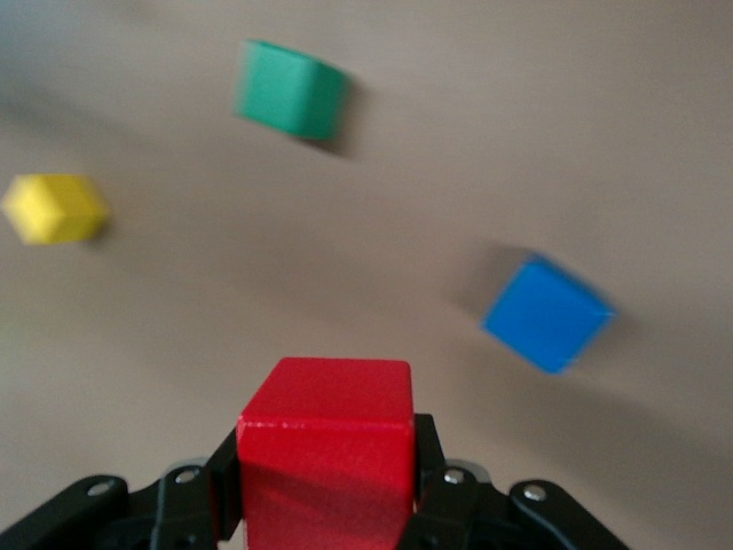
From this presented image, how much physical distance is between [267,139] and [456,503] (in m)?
0.293

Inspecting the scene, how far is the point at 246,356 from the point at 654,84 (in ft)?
1.129

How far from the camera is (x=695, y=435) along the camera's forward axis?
0.861 feet

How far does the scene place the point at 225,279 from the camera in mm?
374

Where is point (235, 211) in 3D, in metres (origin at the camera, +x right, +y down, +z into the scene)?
(-0.108, -0.053, 0.356)

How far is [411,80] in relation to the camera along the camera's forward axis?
0.283 metres

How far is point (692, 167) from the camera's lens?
23.6cm

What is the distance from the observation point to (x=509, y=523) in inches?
4.08

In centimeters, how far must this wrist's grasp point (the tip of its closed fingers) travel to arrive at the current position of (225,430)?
28.8

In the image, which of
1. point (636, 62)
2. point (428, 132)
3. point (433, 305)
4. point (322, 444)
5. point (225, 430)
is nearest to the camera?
point (322, 444)

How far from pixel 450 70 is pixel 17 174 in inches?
17.62

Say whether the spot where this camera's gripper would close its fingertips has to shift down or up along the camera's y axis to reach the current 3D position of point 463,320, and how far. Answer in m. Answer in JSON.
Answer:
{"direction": "up", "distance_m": 0.030}

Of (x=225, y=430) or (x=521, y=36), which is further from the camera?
(x=225, y=430)

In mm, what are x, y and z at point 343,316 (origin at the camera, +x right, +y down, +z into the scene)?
(-20, 30, 337)

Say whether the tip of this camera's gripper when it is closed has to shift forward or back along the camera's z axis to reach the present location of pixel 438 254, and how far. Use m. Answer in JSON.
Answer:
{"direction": "forward", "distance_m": 0.136}

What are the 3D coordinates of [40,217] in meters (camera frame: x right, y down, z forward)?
(-0.284, -0.052, 0.379)

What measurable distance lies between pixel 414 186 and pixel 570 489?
23.1 centimetres

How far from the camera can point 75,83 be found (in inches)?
15.53

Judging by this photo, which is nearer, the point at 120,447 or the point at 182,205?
the point at 182,205

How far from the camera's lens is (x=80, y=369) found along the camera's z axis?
47.6cm

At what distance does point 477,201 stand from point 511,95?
6.5 cm

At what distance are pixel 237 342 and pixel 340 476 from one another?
28.1 cm

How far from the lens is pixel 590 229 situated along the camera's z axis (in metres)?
0.261

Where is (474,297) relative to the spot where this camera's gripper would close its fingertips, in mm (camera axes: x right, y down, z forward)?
(81, -46, 132)

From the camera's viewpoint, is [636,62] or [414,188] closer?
[636,62]

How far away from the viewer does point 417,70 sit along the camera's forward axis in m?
0.280

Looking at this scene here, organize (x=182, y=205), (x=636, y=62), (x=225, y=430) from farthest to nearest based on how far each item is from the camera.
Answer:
1. (x=225, y=430)
2. (x=182, y=205)
3. (x=636, y=62)
